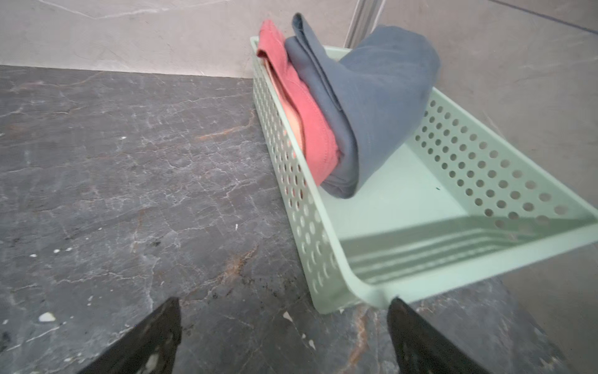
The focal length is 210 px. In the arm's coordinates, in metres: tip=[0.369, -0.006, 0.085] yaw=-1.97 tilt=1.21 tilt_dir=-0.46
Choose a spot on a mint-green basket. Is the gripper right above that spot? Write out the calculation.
Mint-green basket: pixel (459, 213)
Where the gripper would land: (264, 339)
Gap right in the picture ≈ 0.242 m
Gap up in the picture ≈ 0.129 m
Picture right, in the arm's axes = (cos(yaw), sin(yaw)) = (cos(-1.97), sin(-1.97)) = (-0.389, -0.921)
Picture up, in the arm's axes = (-sin(yaw), cos(yaw)) = (0.921, -0.389)
Move = gap right × picture right + gap up × picture up = 0.242 × (-0.389, -0.921) + 0.129 × (0.921, -0.389) = (0.025, -0.273) m
New position = tip + move = (0.369, -0.006) + (0.025, -0.273) = (0.394, -0.279) m
Distance to move = √(0.025² + (-0.273)²) = 0.274 m
Lined up (within 0.02 m)? 0.274 ≥ 0.02, so no
